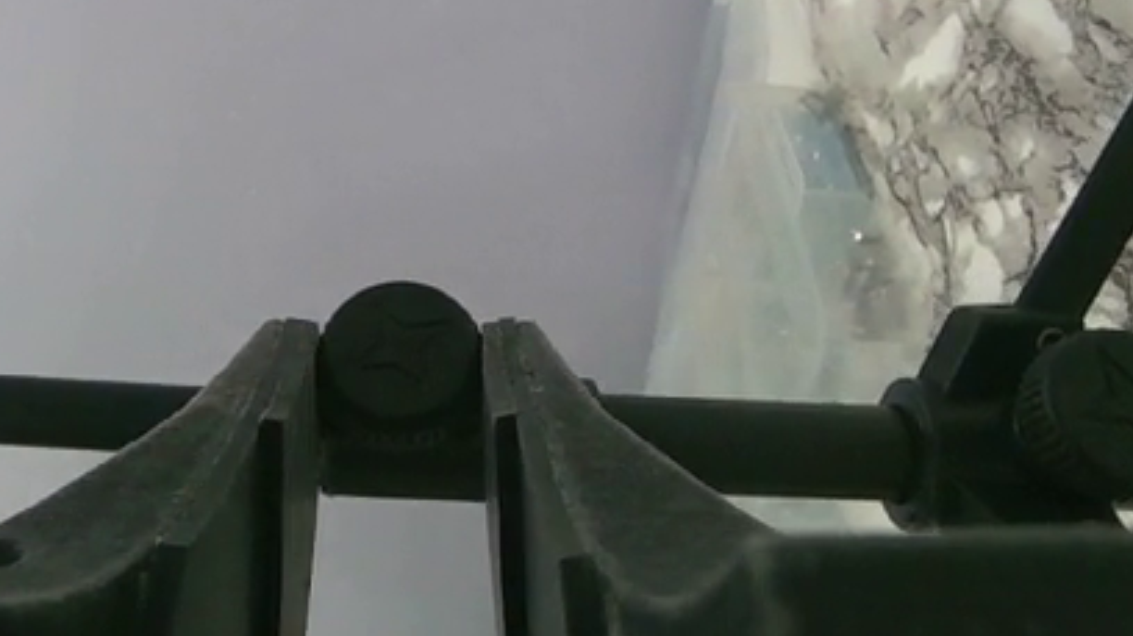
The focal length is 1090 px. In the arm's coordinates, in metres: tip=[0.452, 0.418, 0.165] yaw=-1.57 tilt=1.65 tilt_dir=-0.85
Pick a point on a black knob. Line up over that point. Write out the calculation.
Black knob: at (1114, 420)
Going straight down, the gripper lands at: (987, 403)
Gap right in the picture ≈ 0.001 m
Gap up in the picture ≈ -0.012 m
Picture right, in the arm's axes = (cos(yaw), sin(yaw)) = (cos(-1.57), sin(-1.57)) = (0.001, -1.000)
Picture up, in the arm's axes = (-sin(yaw), cos(yaw)) = (1.000, 0.001)
Move = gap right × picture right + gap up × picture up = 0.001 × (0.001, -1.000) + (-0.012) × (1.000, 0.001) = (-0.012, -0.001) m
Target = tip + move = (0.452, 0.418) + (-0.012, -0.001) = (0.440, 0.417) m
Distance to move = √((-0.012)² + (-0.001)²) = 0.012 m
Lined up already (within 0.02 m)? 0.012 < 0.02, so yes
